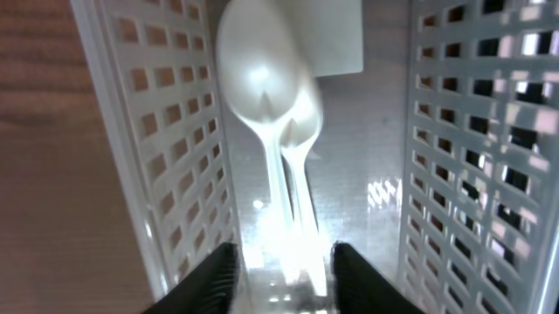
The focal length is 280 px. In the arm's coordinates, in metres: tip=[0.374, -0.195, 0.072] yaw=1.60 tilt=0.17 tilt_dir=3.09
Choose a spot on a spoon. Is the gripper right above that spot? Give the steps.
Spoon: at (300, 135)
Spot straight below the gripper: (278, 176)
Error right in the picture ~ 0.011 m
Error up in the picture ~ 0.027 m
Picture right, in the arm's axes = (cos(yaw), sin(yaw)) = (cos(1.60), sin(1.60)) = (-0.029, 1.000)
Picture up, in the arm's axes = (-sin(yaw), cos(yaw)) = (-1.000, -0.029)
Move = error right * picture right + error up * picture up = 0.011 * (-0.029, 1.000) + 0.027 * (-1.000, -0.029) = (-0.027, 0.010) m
New position = tip + move = (0.374, -0.195) + (-0.027, 0.010) = (0.347, -0.185) m
Length of the move = sqrt((-0.027)**2 + 0.010**2) = 0.029 m
Lined up (within 0.02 m)? 0.029 >= 0.02, so no
